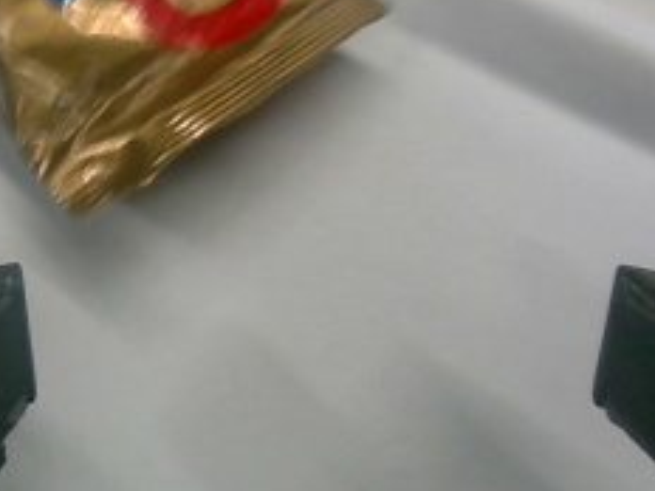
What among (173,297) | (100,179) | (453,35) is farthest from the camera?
(453,35)

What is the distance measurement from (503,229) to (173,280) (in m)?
0.08

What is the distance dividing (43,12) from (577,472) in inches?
5.72

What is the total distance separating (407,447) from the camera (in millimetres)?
127

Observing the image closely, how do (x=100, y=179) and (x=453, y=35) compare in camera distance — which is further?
(x=453, y=35)

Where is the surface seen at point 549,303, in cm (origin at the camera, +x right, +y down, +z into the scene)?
(5.0, 1.3, 14.5)

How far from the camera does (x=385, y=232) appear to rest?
0.15 m

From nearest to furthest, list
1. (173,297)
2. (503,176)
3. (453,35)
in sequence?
(173,297) → (503,176) → (453,35)

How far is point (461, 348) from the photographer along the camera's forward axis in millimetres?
138

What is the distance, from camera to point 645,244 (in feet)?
0.51

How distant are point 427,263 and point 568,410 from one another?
43mm

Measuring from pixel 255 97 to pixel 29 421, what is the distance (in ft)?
0.28

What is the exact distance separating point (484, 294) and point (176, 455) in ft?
0.25

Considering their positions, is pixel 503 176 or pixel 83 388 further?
pixel 503 176

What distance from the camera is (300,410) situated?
0.13m

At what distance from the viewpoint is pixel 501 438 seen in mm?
129

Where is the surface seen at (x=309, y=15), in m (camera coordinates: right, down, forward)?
(-0.005, -0.055, 0.148)

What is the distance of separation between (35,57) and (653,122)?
15.5 cm

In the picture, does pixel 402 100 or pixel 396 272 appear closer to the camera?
pixel 396 272

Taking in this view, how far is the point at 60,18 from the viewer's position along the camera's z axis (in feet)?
0.41

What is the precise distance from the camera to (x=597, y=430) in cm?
13.2

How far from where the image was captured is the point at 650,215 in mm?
158

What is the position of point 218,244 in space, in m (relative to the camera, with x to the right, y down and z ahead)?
(-0.026, 0.000, 0.146)
